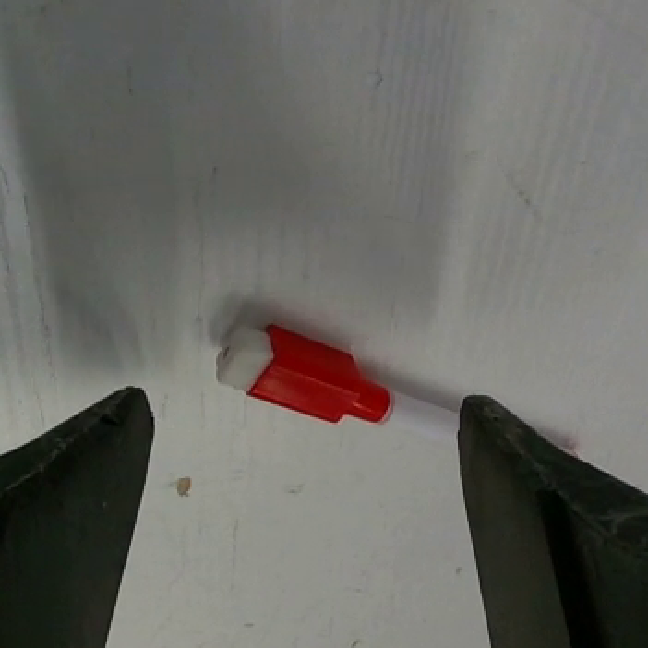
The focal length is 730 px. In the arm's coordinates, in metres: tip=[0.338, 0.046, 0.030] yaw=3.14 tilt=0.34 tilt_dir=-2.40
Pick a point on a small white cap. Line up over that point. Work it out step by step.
Small white cap: at (248, 351)
Going straight down, the gripper lands at: (292, 375)
Gap right in the picture ≈ -0.009 m
Gap up in the picture ≈ 0.006 m
Picture right, in the arm's axes = (cos(yaw), sin(yaw)) = (cos(3.14), sin(3.14)) = (-1.000, 0.002)
Picture up, in the arm's axes = (-sin(yaw), cos(yaw)) = (-0.002, -1.000)
Move = gap right * picture right + gap up * picture up = -0.009 * (-1.000, 0.002) + 0.006 * (-0.002, -1.000) = (0.009, -0.006) m
New position = tip + move = (0.338, 0.046) + (0.009, -0.006) = (0.347, 0.040) m
Distance to move = sqrt(0.009^2 + (-0.006)^2) = 0.011 m
Lined up before the move (within 0.02 m)? 0.011 < 0.02, so yes
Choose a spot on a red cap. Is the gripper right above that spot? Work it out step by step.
Red cap: at (312, 379)
Going straight down, the gripper lands at: (292, 375)
Gap right in the picture ≈ 0.004 m
Gap up in the picture ≈ -0.002 m
Picture right, in the arm's axes = (cos(yaw), sin(yaw)) = (cos(3.14), sin(3.14)) = (-1.000, 0.002)
Picture up, in the arm's axes = (-sin(yaw), cos(yaw)) = (-0.002, -1.000)
Move = gap right * picture right + gap up * picture up = 0.004 * (-1.000, 0.002) + (-0.002) * (-0.002, -1.000) = (-0.004, 0.002) m
New position = tip + move = (0.338, 0.046) + (-0.004, 0.002) = (0.334, 0.048) m
Distance to move = sqrt((-0.004)^2 + 0.002^2) = 0.004 m
Lined up (within 0.02 m)? 0.004 < 0.02, so yes
